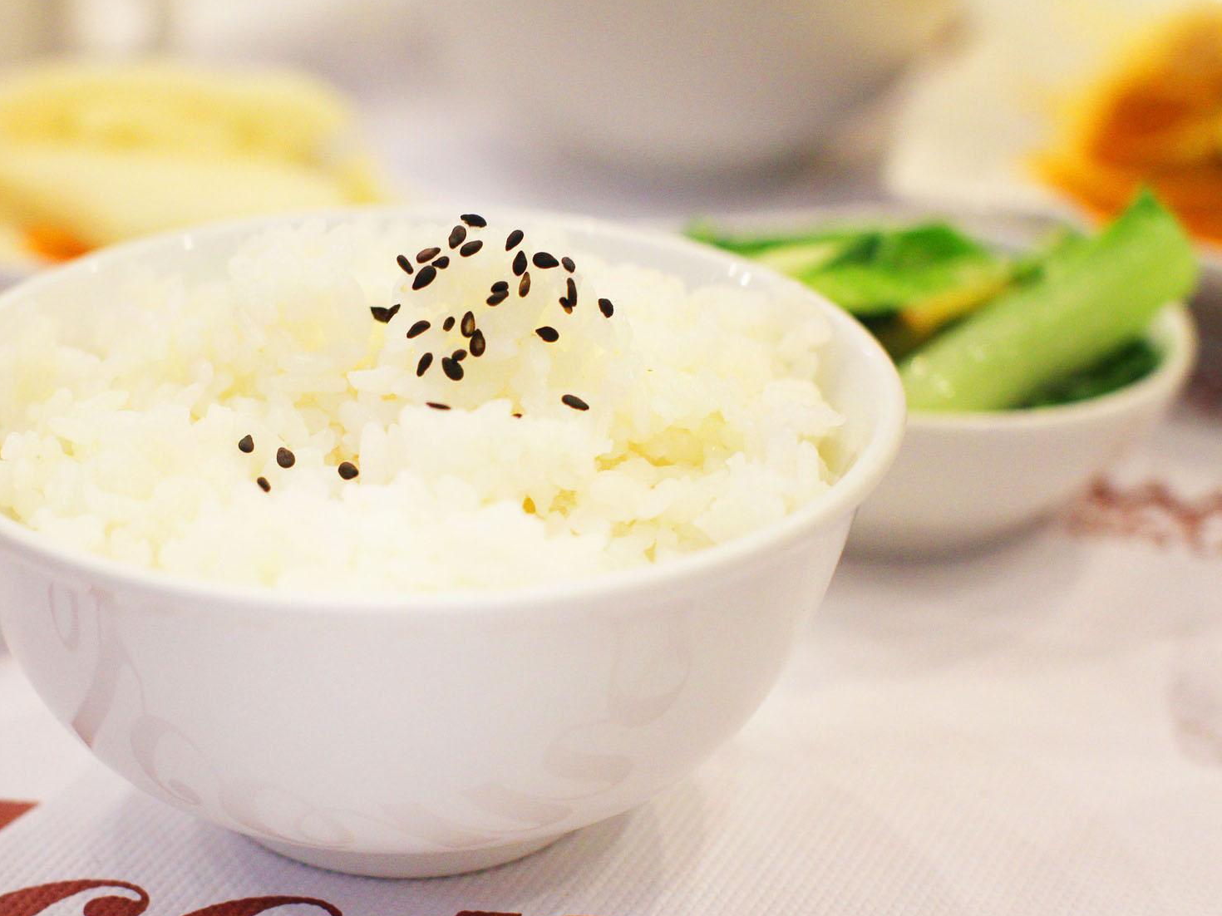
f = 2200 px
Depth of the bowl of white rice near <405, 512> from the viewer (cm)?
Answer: 24.8
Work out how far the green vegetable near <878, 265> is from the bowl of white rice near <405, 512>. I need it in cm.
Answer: 13.1
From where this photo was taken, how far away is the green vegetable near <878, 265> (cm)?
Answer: 34.9
